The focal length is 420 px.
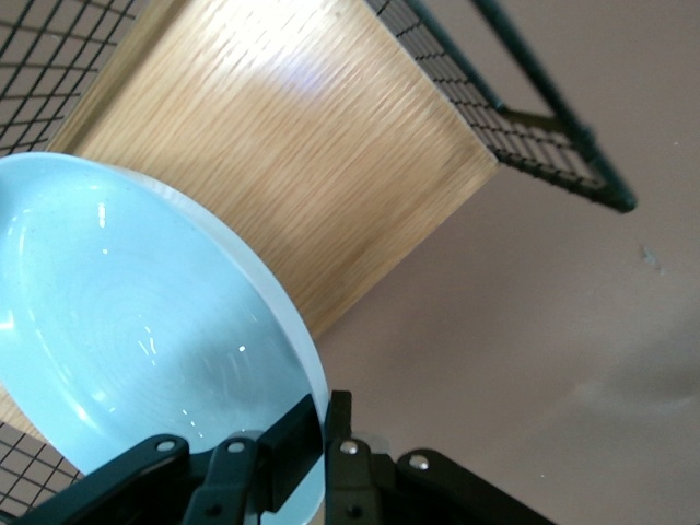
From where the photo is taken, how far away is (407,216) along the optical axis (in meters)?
0.21

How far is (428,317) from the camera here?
1.357 feet

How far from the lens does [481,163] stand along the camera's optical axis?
0.20 metres

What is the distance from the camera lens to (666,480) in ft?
1.73

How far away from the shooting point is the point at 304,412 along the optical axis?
0.14 metres

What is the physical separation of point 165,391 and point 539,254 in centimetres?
33.6

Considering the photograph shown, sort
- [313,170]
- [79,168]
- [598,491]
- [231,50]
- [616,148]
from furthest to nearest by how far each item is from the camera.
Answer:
[598,491], [616,148], [313,170], [231,50], [79,168]

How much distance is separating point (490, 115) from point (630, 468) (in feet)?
1.77

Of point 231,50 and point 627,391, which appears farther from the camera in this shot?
point 627,391

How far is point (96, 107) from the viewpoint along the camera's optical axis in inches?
7.00

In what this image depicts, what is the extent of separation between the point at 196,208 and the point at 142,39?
0.291 feet

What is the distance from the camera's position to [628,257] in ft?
1.32

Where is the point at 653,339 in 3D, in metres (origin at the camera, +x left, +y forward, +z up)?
(-0.318, 0.442, -0.080)

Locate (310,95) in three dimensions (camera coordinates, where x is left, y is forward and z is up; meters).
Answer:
(0.018, 0.182, 0.072)

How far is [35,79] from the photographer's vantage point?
32.1cm

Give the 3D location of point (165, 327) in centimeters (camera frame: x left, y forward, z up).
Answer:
(7.9, 17.7, -2.7)

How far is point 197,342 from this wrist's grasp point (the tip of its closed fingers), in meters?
0.06

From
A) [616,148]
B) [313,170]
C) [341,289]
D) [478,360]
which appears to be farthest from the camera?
[478,360]

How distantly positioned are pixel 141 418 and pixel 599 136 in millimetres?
392

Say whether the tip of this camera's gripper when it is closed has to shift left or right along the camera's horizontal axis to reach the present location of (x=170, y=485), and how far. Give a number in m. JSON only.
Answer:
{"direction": "left", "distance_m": 0.034}

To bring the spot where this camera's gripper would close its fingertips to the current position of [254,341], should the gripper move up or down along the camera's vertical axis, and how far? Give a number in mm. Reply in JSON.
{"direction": "up", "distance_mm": 30}

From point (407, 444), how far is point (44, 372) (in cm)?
38.2

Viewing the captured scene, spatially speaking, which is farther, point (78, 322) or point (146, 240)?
point (78, 322)

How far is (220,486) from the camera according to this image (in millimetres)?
95

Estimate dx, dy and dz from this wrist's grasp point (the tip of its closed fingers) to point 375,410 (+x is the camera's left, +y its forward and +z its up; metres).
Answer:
(-0.035, 0.290, -0.098)

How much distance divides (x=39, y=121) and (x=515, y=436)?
55.9 centimetres

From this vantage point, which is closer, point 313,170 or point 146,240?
point 146,240
